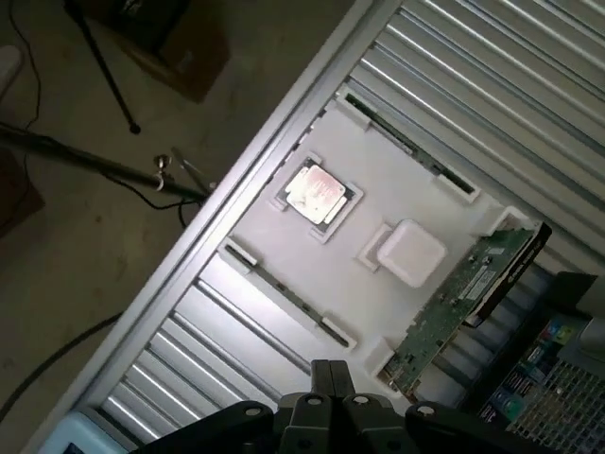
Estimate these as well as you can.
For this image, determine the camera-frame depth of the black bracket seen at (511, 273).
Approximately 25.6 centimetres.

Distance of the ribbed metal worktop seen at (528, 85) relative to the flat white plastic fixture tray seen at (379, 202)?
Approximately 17.6 centimetres.

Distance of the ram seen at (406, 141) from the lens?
Approximately 31.4 centimetres.

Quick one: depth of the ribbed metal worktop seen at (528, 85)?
Approximately 33.9 centimetres.

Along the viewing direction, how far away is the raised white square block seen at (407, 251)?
Approximately 19.3 centimetres.

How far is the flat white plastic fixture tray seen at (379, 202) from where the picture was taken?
Approximately 33.6 centimetres.

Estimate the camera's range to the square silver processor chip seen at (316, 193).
Approximately 32.8 centimetres.

